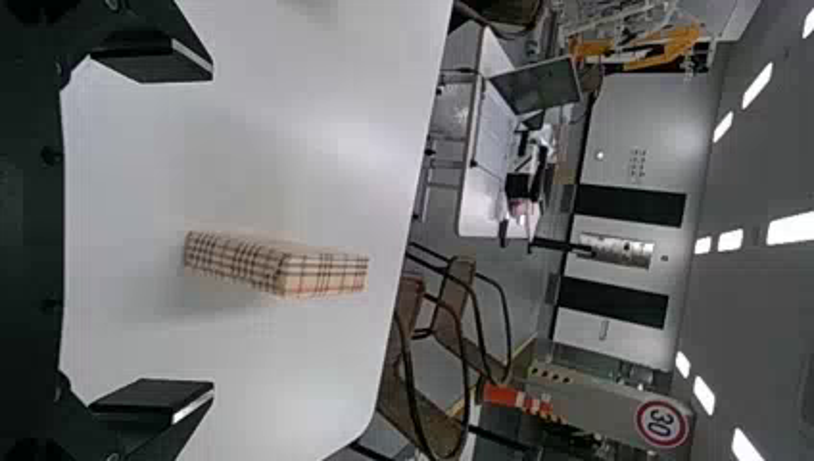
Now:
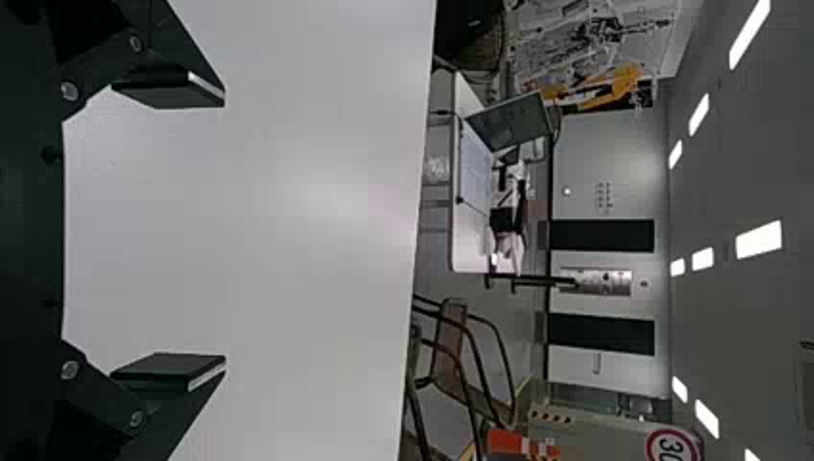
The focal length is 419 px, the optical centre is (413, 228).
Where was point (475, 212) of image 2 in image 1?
[489, 176]
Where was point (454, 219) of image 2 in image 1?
[465, 182]
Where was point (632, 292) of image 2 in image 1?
[651, 265]
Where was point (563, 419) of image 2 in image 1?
[561, 379]
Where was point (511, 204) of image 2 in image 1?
[528, 171]
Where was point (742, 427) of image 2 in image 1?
[739, 408]
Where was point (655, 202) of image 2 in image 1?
[691, 176]
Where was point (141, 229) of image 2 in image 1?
[111, 202]
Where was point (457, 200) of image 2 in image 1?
[471, 164]
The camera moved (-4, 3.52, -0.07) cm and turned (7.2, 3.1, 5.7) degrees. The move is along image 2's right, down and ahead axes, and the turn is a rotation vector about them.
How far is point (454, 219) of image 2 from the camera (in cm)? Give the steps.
In image 1: (465, 182)
Lens distortion: small
Without the rotation = (465, 182) rotated by (-7.2, -3.1, -5.7) degrees = (440, 231)
Disparity in x = 440 − 454 = -14 px
Pixels from centre = 440 − 413 = 27 px
Depth = (focal length × move right − pixels from centre × move ahead) / disparity = (419 × (-4) − 27 × (-0.07)) / (-14) = (-1676 − (-1.89)) / (-14) = -1674.11 / (-14) = 119.6 cm
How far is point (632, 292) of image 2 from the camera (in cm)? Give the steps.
In image 1: (651, 265)
Lens distortion: small
Without the rotation = (651, 265) rotated by (-7.2, -3.1, -5.7) degrees = (630, 294)
Disparity in x = 630 − 632 = -2 px, too small to triangulate
Depth ≈ 806.9 cm
